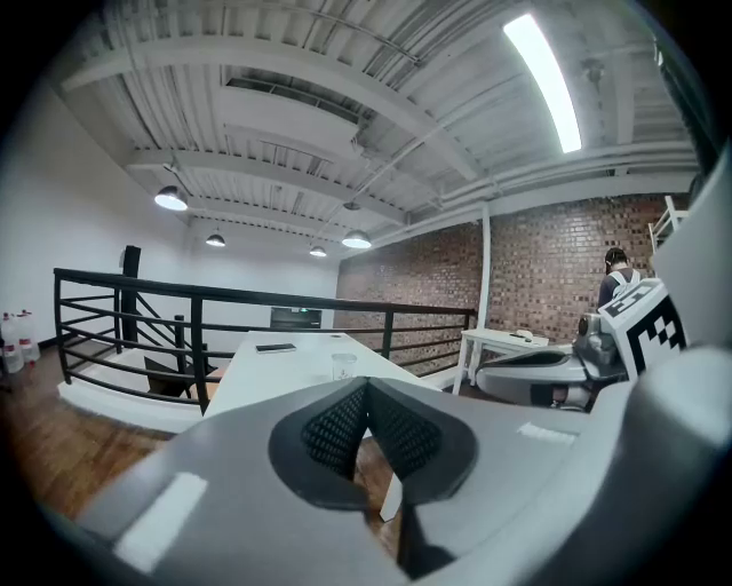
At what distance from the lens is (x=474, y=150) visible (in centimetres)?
161.8

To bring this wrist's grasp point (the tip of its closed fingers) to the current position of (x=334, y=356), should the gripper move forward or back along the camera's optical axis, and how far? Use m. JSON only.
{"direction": "forward", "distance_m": 0.370}

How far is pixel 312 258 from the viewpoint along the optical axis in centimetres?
611.4

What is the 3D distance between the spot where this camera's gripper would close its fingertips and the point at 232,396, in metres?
0.416

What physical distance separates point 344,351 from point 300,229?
5526 mm

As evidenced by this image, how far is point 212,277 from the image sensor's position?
444.2 centimetres

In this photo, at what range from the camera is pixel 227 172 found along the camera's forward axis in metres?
1.953

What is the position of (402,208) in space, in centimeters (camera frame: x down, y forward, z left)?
(-179.6, 348.8, -78.6)

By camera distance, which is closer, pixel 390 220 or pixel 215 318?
pixel 390 220

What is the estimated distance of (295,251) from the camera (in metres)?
5.803

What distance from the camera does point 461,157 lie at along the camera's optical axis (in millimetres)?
1590

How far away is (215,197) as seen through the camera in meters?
3.161

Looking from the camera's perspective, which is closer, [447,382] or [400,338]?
[447,382]

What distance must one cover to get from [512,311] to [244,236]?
699.1 centimetres

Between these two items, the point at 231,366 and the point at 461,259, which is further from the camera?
the point at 461,259

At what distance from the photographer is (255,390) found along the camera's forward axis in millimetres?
353

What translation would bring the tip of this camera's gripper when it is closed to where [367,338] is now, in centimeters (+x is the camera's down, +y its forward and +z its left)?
(120.6, 443.9, -4.5)

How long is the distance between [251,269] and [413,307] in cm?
555.2

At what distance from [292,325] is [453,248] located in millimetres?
5687

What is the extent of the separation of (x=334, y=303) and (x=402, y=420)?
1146mm

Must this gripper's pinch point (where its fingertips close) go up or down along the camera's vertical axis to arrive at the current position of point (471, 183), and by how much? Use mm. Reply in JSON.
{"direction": "up", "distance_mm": 1532}

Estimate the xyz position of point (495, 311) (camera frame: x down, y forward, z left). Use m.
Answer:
(0.274, 1.993, -1.748)

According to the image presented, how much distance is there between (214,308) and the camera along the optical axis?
4205 mm

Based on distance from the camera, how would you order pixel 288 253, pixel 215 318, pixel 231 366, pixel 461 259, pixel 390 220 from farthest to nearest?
pixel 288 253
pixel 215 318
pixel 390 220
pixel 461 259
pixel 231 366

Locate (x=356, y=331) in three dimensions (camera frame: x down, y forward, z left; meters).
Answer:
(0.313, 1.331, 0.074)

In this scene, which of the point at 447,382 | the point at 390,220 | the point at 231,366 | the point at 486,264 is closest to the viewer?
the point at 231,366

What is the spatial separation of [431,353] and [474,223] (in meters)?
2.258
